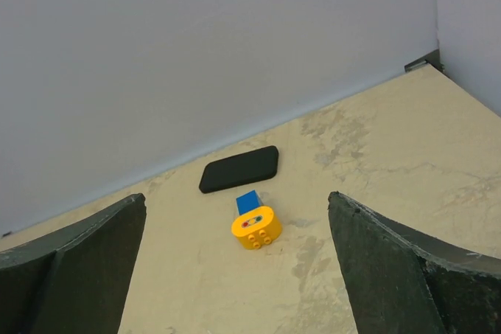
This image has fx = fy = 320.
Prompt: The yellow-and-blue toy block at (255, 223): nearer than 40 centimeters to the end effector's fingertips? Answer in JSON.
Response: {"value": true}

